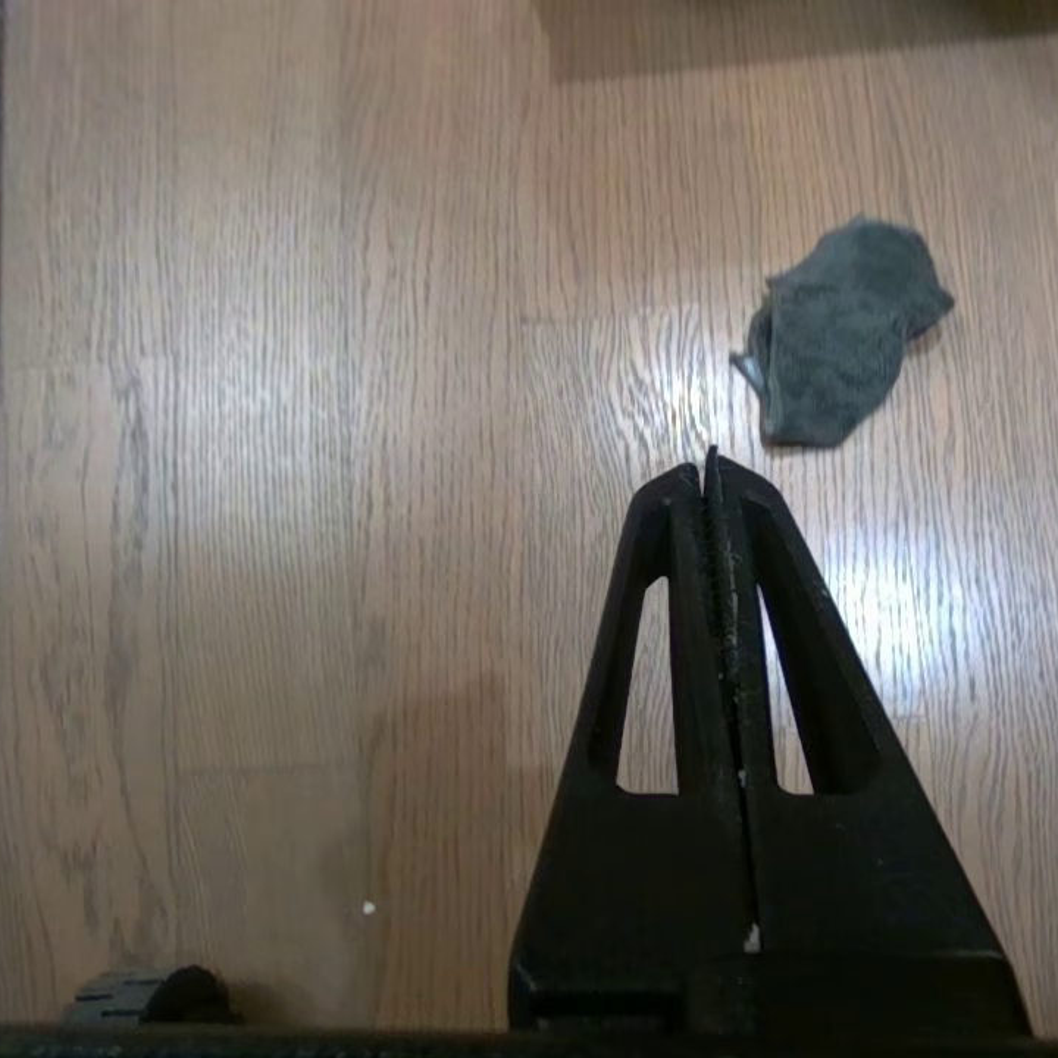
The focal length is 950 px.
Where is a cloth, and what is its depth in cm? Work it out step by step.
Pixel: (838, 353)
Edge pixels: (761, 430), (907, 227)
Size in the image = √((907 − 761)² + (430 − 227)²) = 250 px
Actual size ≈ 16.3 cm
Distance = focal length × actual size ÷ size in the image = 950 × 16.3 ÷ 250 = 61.9 cm
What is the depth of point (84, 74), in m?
0.715
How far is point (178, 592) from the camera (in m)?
0.649
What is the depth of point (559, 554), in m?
0.639
